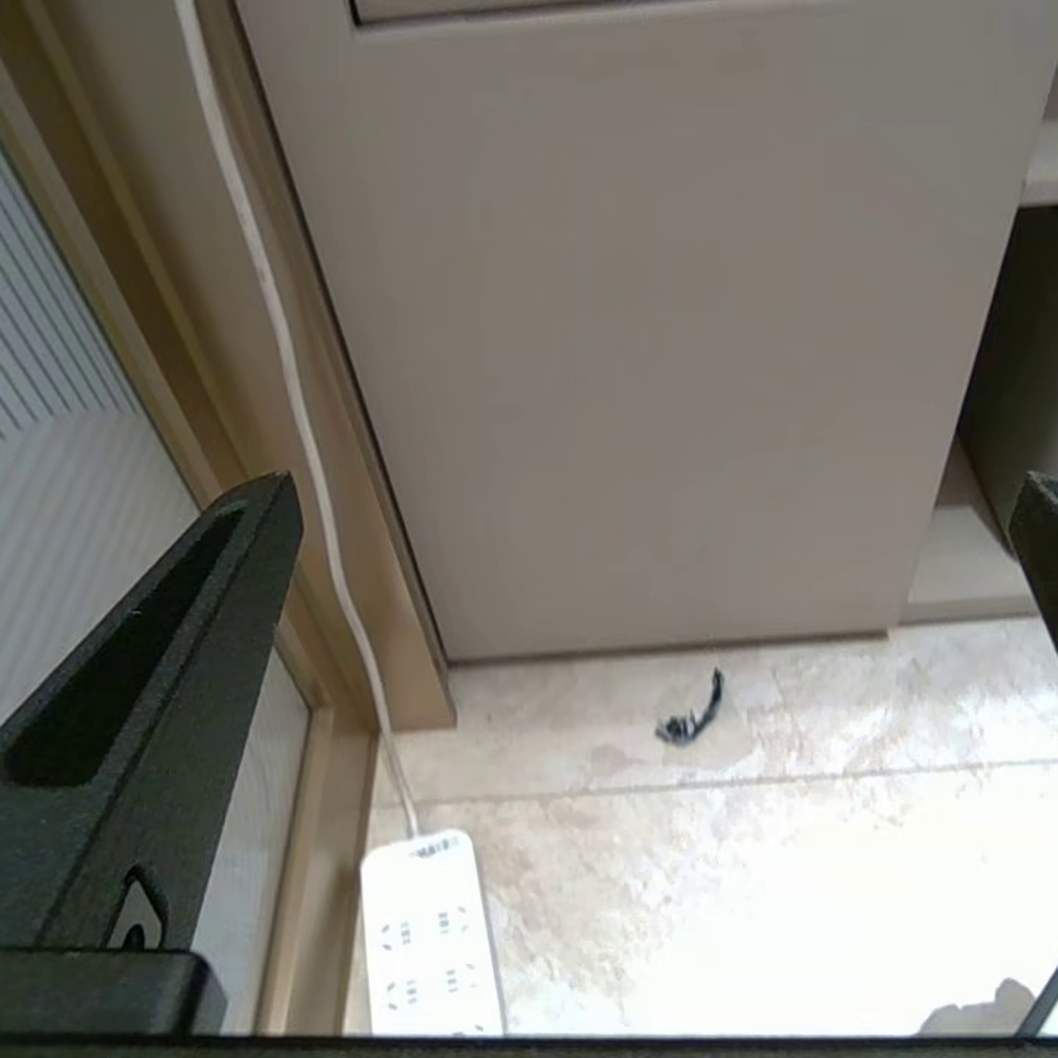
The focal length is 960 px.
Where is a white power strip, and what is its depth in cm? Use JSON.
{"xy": [431, 933], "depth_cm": 66.2}
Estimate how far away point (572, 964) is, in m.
0.679
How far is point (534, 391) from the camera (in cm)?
60.0
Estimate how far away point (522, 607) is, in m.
0.769
